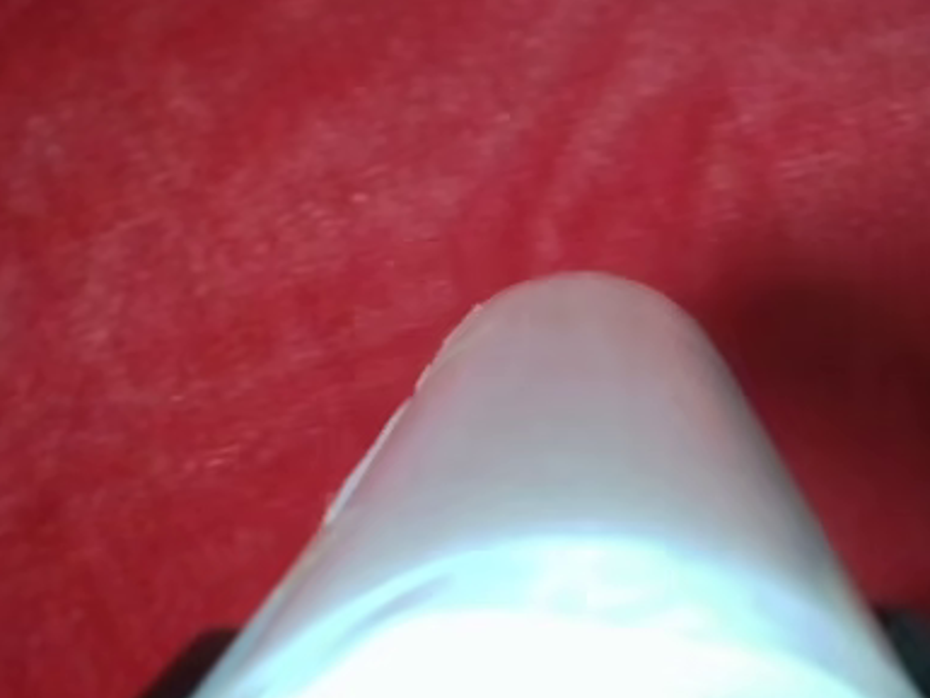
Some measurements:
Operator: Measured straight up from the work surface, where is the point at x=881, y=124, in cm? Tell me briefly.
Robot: Its height is 0.0 cm.
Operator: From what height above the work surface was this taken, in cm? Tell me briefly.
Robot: The camera is at 34.3 cm.
